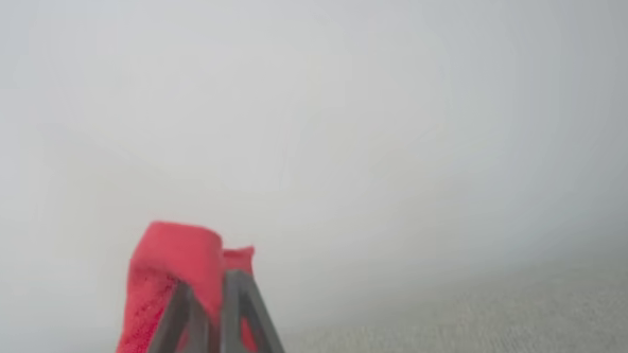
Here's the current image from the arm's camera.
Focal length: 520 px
Is point <324, 36> more distant from the camera than 0.53 metres? (yes/no) -> no
Distance of point <274, 149> from the lens (meters)? -> The z-distance from the camera to point <274, 149> is 0.427 metres.
Please identify which of point <562, 299> and point <71, 208> is nearest the camera. -> Of point <562, 299> and point <71, 208>, the shallower in depth is point <562, 299>.
